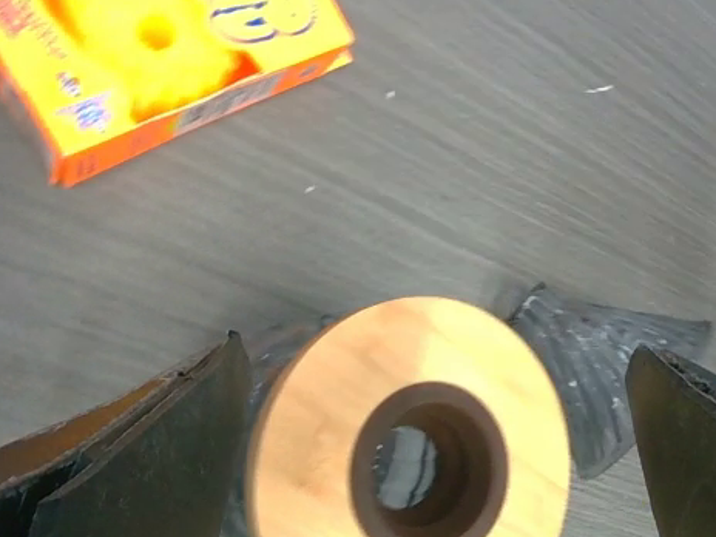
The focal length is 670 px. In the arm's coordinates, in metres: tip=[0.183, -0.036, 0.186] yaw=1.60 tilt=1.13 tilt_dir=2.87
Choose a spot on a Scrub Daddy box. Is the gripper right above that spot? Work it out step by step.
Scrub Daddy box: pixel (141, 14)
Where the gripper would land: (324, 369)
Gap right in the picture ≈ -0.056 m
Gap up in the picture ≈ 0.138 m
Picture right, in the arm's axes = (cos(yaw), sin(yaw)) = (cos(1.60), sin(1.60)) = (-0.029, 1.000)
Picture up, in the arm's axes = (-sin(yaw), cos(yaw)) = (-1.000, -0.029)
Move = gap right · picture right + gap up · picture up = -0.056 · (-0.029, 1.000) + 0.138 · (-1.000, -0.029) = (-0.136, -0.060) m
New position = tip + move = (0.183, -0.036) + (-0.136, -0.060) = (0.047, -0.096) m
Distance to move = √((-0.136)² + (-0.060)²) = 0.149 m
Lined up (within 0.02 m)? 0.149 ≥ 0.02, so no
